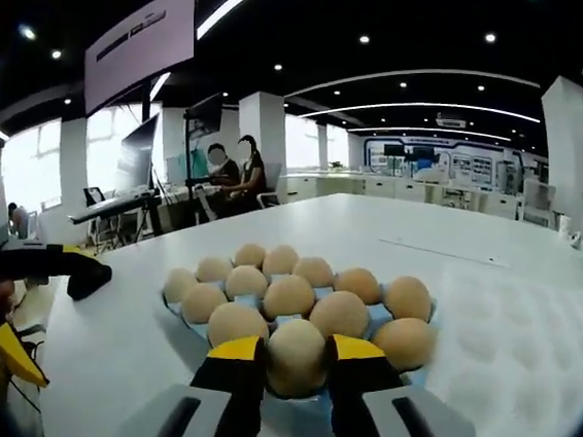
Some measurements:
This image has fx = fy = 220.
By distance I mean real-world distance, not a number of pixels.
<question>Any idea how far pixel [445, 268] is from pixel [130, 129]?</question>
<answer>5030 mm.</answer>
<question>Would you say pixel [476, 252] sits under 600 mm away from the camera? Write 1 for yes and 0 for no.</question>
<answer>1</answer>
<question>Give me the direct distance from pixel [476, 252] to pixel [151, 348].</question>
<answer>536 mm.</answer>
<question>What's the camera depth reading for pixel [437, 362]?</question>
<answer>91 mm.</answer>
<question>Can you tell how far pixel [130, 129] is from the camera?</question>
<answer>3262 mm.</answer>
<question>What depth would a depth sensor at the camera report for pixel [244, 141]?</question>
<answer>2309 mm.</answer>
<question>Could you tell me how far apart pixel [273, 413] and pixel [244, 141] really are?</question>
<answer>2482 mm.</answer>
